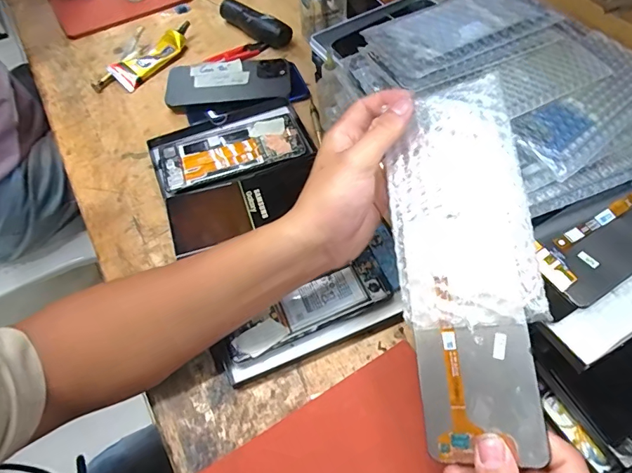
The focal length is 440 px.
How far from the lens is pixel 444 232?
30.0cm

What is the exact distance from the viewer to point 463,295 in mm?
286

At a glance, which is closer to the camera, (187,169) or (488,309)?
(488,309)

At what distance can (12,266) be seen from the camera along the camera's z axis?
756mm

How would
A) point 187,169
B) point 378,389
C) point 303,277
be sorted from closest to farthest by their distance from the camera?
point 303,277
point 378,389
point 187,169

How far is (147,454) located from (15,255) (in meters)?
0.443

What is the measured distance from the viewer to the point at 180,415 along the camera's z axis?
0.376 metres

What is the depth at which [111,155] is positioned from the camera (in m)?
0.520

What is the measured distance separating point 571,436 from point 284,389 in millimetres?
233

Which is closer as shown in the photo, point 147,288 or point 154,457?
point 147,288

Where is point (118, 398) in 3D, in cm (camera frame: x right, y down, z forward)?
(-15.4, 12.6, 36.2)

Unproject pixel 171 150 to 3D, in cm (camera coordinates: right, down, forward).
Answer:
(-16.5, -9.9, 50.2)

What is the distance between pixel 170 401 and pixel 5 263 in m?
0.562

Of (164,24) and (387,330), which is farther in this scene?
(164,24)

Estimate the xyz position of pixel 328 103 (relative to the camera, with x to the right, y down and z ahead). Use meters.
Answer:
(0.014, -0.141, 0.452)

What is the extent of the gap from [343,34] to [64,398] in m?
0.464

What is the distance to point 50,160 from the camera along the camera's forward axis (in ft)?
2.330

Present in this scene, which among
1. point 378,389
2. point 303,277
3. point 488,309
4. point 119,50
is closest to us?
point 488,309

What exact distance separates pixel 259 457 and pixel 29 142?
0.605m

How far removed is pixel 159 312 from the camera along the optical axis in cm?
33.0

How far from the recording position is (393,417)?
0.366m

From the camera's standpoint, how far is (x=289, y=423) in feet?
1.209

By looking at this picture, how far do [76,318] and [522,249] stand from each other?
0.324 m
